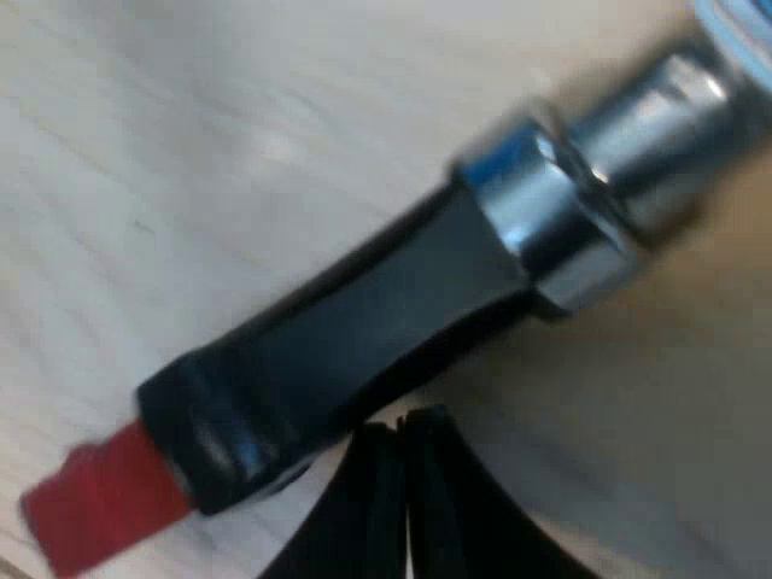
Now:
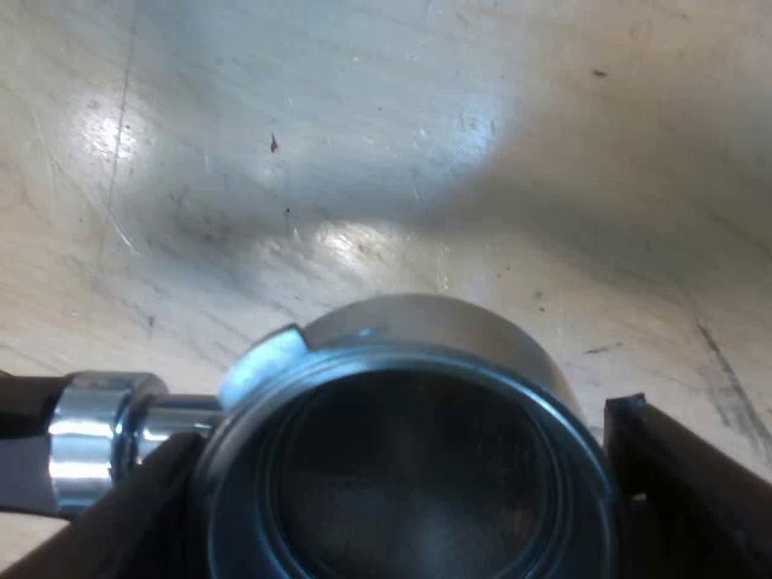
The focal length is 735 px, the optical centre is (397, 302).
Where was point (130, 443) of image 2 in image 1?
moved
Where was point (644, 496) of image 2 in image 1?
on the gripper
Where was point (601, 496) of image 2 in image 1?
on the gripper
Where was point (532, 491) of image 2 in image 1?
out of view
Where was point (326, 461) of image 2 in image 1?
out of view
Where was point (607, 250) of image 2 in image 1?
out of view
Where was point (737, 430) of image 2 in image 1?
out of view
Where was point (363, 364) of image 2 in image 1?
moved
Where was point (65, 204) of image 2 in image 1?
[70, 347]
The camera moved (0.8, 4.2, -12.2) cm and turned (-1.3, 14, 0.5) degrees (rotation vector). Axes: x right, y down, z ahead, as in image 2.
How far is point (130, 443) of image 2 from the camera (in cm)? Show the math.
Match in image 1: it moved, so can't triangulate
Depth by eye ≈ 13.2 cm
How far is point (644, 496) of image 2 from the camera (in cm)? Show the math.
Match in image 1: it moves with the camera, so can't triangulate
Depth by eye ≈ 10.3 cm
